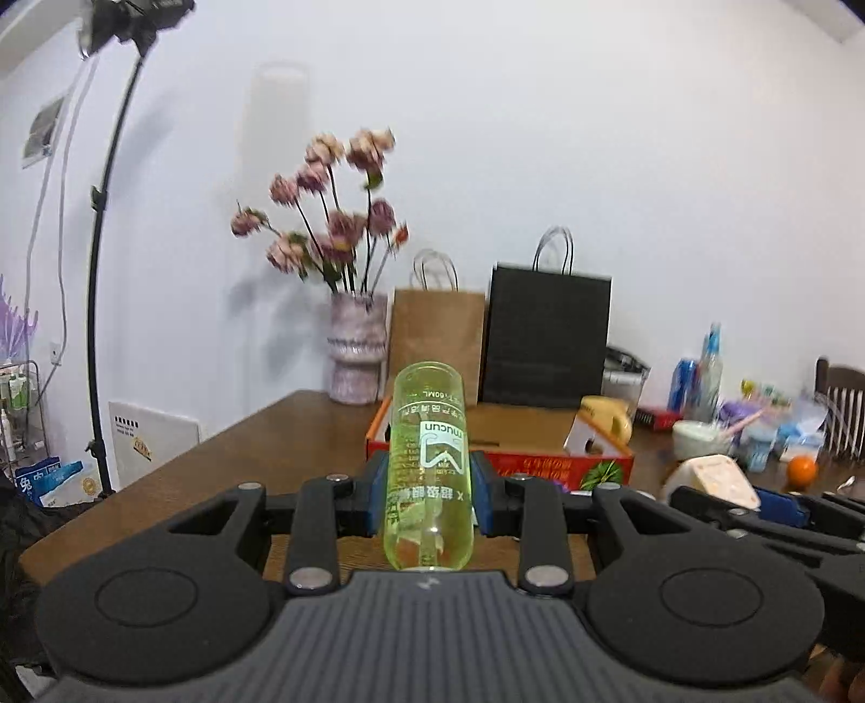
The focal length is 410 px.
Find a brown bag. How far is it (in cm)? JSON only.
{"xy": [433, 325], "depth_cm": 88.5}
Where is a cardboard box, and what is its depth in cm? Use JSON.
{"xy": [497, 428], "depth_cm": 67.7}
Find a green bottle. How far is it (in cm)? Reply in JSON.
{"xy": [427, 509], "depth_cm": 13.0}
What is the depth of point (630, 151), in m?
0.841
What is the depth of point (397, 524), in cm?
13.0
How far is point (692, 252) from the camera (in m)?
0.860
